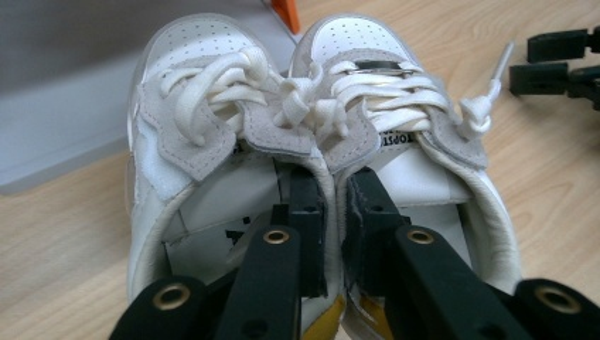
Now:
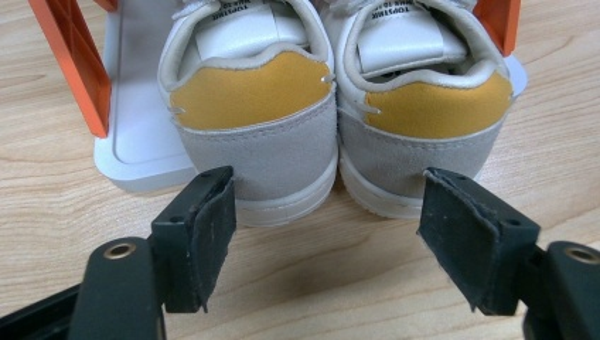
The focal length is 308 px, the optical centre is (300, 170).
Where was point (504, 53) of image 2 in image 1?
[294, 34]
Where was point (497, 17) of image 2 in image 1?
[284, 8]
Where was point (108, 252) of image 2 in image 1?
on the gripper
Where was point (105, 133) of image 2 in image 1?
out of view
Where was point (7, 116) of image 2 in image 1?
out of view
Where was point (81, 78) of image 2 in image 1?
out of view
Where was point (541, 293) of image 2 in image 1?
on the gripper
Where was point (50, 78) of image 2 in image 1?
out of view
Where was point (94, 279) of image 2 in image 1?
on the gripper
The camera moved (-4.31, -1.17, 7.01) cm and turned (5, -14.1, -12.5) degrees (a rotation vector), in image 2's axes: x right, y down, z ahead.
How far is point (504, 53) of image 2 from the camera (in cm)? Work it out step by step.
In image 1: (294, 34)
Lens distortion: small
Without the rotation = (294, 34) rotated by (-5, 14.1, 12.5) degrees = (397, 71)
Disparity in x = 397 - 504 = -107 px
Pixels from centre = 397 - 300 = 97 px
Depth = (focal length · move right - pixels from centre · move ahead) / disparity = (308 · (-4.31) - 97 · 7.01) / (-107) = (-1327.48 - 679.97) / (-107) = -2007.45 / (-107) = 18.8 cm
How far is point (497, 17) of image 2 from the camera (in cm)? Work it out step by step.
In image 1: (284, 8)
Lens distortion: small
Without the rotation = (284, 8) rotated by (-5, 14.1, 12.5) degrees = (392, 45)
Disparity in x = 392 - 497 = -105 px
Pixels from centre = 392 - 300 = 92 px
Depth = (focal length · move right - pixels from centre · move ahead) / disparity = (308 · (-4.31) - 92 · 7.01) / (-105) = (-1327.48 - 644.92) / (-105) = -1972.4 / (-105) = 18.8 cm
